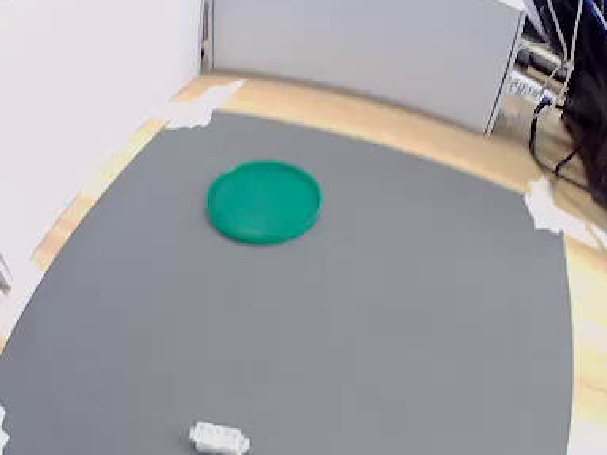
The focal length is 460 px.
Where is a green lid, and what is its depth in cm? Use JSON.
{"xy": [263, 203], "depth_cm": 32.4}
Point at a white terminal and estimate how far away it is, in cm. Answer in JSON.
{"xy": [211, 438], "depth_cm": 20.7}
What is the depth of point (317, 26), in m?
0.385
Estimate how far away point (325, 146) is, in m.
0.377
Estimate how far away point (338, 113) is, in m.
0.416
